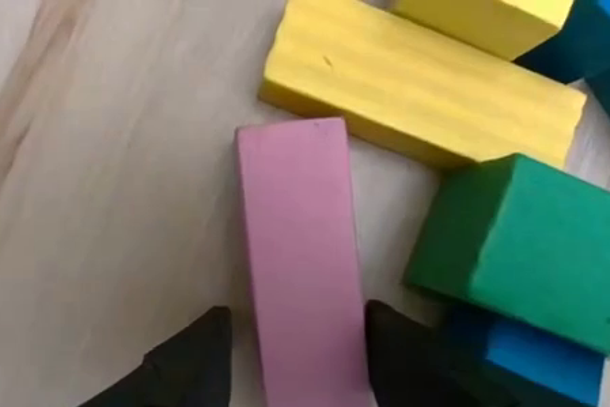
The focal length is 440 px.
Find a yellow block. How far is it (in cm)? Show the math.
Pixel: (416, 89)
Edges: (275, 36), (568, 149)
Size in the image = sqrt((568 - 275)^2 + (149 - 36)^2) = 314 px
Physical size: about 7.0 cm
Distance from the camera = focal length * physical size / size in the image = 440 * 7.0 / 314 = 9.8 cm
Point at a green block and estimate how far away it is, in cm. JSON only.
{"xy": [554, 259], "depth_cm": 8.4}
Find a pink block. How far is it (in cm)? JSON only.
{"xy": [303, 272], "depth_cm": 9.5}
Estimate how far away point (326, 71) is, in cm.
9.4
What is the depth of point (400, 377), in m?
0.084
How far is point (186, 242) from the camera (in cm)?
10.8
